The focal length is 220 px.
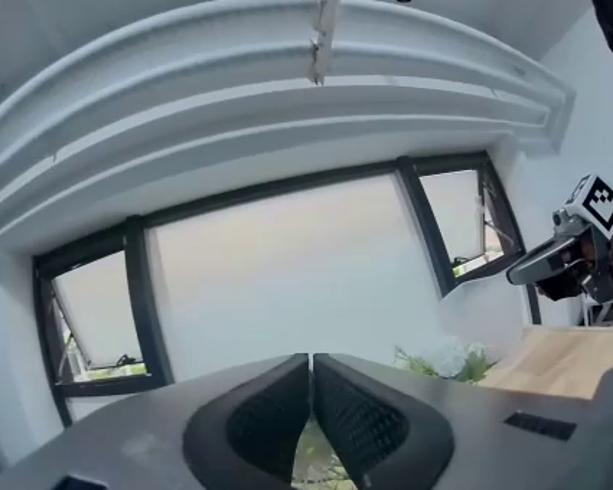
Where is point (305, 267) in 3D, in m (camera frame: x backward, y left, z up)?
(-1.089, 0.007, -0.113)

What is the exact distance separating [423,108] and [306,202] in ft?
2.78

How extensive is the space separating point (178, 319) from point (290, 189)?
877 mm

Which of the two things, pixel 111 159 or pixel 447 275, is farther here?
pixel 447 275

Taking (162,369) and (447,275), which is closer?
(162,369)

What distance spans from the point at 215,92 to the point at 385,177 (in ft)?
3.32

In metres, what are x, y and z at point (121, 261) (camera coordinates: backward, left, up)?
(-0.966, 0.995, -0.088)

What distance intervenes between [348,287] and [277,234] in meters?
0.46

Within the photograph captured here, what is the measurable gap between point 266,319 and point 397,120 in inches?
46.79

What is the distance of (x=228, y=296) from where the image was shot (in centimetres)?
100.9

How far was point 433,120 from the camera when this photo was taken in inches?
39.76

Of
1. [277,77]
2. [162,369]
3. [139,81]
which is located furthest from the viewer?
[162,369]

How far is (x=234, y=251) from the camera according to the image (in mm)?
1055

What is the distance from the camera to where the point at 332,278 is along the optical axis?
1.10 meters

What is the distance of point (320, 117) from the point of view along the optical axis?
91.8cm

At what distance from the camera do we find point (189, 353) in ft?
3.03

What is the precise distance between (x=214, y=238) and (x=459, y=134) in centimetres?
151.0

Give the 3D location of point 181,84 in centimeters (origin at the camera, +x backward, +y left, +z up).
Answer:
(-58.6, 42.9, 55.3)

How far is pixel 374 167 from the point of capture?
1199mm

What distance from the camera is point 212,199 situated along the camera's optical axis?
1.04 m

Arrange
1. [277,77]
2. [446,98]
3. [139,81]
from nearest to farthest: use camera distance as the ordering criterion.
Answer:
1. [139,81]
2. [277,77]
3. [446,98]

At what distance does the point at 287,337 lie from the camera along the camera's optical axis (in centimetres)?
100.8
